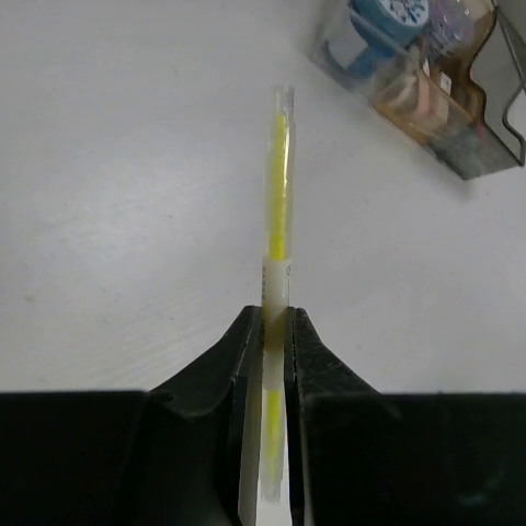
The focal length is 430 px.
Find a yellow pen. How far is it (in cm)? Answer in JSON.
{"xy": [278, 300], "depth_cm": 14.0}
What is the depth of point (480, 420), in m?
0.032
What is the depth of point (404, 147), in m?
0.426
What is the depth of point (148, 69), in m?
0.290
